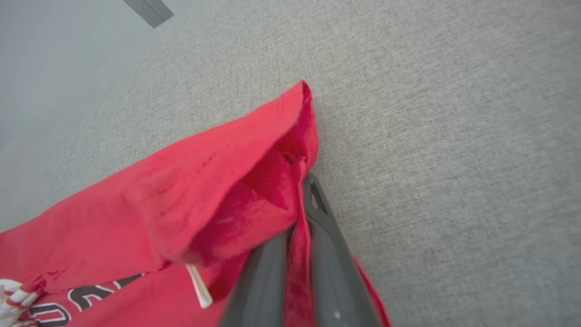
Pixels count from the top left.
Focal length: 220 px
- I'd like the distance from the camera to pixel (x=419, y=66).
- 12.9 cm
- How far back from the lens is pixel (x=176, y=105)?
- 19.7 cm
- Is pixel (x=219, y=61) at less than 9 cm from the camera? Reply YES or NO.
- NO
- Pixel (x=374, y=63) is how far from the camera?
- 14.0 cm
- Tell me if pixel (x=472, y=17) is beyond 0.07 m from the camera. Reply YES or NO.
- YES
